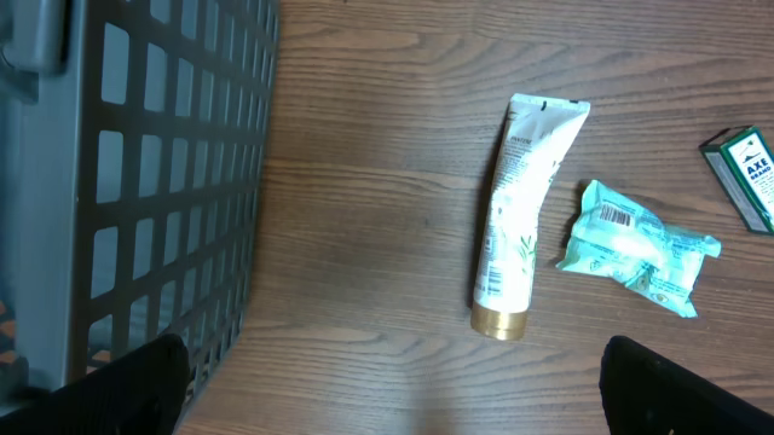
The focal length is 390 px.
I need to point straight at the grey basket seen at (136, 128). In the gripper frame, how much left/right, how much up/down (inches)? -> left 3.9 in, up 1.4 in
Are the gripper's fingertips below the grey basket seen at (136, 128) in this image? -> yes
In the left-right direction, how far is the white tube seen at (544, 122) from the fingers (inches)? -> right 4.9 in
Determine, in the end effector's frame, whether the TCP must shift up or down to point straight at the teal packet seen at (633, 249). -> down
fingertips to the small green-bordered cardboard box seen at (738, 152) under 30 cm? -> no
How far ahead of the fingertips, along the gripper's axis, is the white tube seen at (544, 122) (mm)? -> 241 mm
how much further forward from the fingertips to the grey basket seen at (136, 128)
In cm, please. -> 8.2 cm
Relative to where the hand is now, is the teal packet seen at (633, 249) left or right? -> right
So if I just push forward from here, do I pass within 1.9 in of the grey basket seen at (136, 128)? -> no
